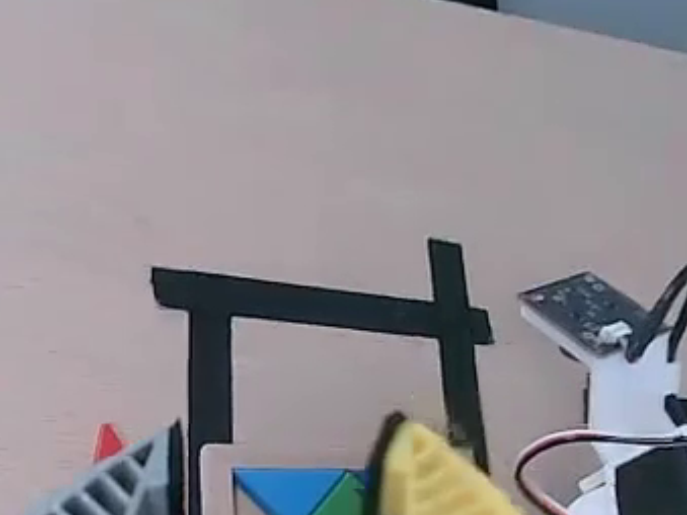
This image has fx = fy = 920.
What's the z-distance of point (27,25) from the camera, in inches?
18.7 in
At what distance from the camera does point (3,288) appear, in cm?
39.9 cm
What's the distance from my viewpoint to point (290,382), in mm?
439 mm
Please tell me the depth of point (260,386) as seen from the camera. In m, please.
0.431 m
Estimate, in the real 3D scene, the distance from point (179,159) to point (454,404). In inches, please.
7.5 in
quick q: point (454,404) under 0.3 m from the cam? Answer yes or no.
no
